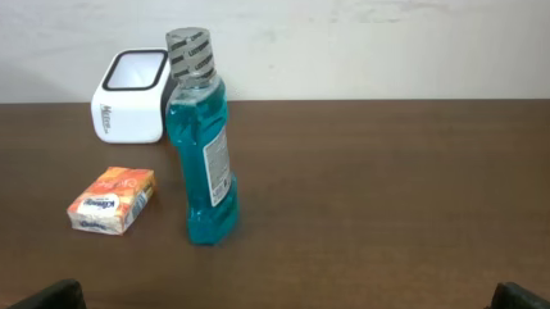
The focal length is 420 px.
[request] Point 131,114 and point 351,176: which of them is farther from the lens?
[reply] point 131,114
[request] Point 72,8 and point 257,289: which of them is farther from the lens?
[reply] point 72,8
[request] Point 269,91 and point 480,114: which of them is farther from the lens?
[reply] point 269,91
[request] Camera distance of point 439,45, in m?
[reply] 0.574
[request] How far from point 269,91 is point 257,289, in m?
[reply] 0.377
